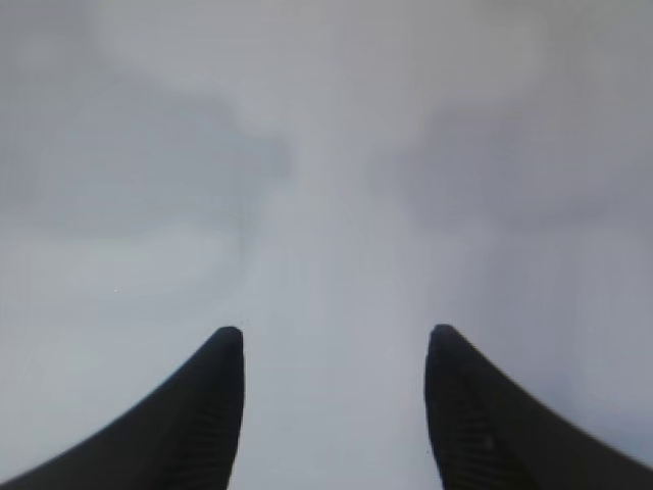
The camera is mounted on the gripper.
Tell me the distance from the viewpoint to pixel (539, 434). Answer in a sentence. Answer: Pixel (539, 434) is at a depth of 7.5 centimetres.
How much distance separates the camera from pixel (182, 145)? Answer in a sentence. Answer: The camera is separated from pixel (182, 145) by 23.5 centimetres.
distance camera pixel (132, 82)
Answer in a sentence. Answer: Pixel (132, 82) has a depth from the camera of 23.0 centimetres.
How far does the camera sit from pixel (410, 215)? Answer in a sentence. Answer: Pixel (410, 215) appears at a camera distance of 25.0 centimetres.
